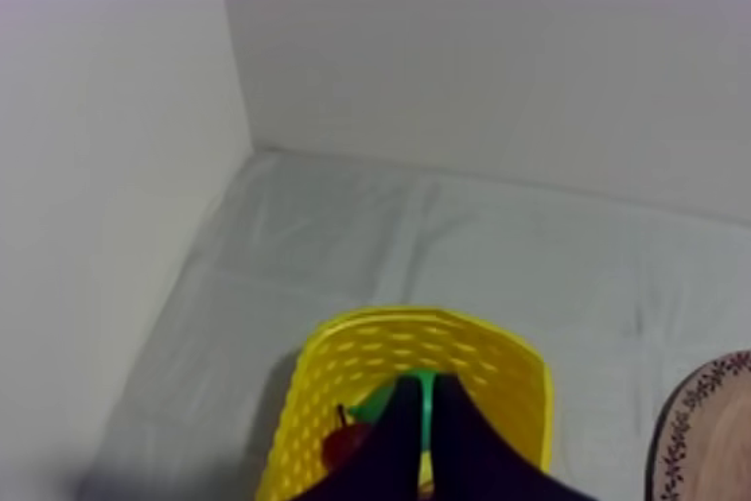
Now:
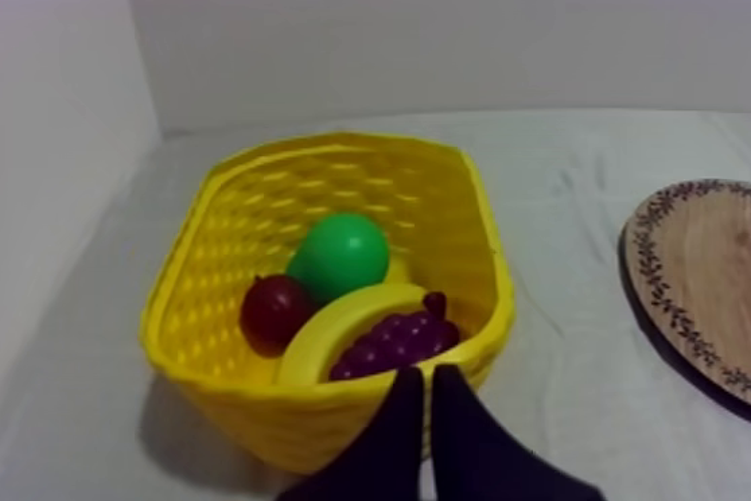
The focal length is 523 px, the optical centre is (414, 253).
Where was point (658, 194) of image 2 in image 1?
[713, 365]
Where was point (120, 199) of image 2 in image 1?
[204, 227]
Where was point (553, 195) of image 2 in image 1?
[621, 337]
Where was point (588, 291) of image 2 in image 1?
[617, 462]
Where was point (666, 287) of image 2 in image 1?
[680, 479]
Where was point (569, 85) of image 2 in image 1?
[673, 186]
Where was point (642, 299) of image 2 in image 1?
[655, 491]
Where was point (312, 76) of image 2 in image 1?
[417, 122]
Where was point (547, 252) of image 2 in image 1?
[596, 409]
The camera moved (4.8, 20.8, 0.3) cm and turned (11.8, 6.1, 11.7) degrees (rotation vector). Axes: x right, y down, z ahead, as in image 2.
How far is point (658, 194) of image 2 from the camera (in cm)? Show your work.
Match in image 1: (713, 365)
Lens distortion: too large to triangulate
Estimated depth ≈ 47.6 cm
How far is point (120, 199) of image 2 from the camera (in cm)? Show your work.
Match in image 1: (204, 227)
Lens distortion: too large to triangulate
Estimated depth ≈ 54.7 cm
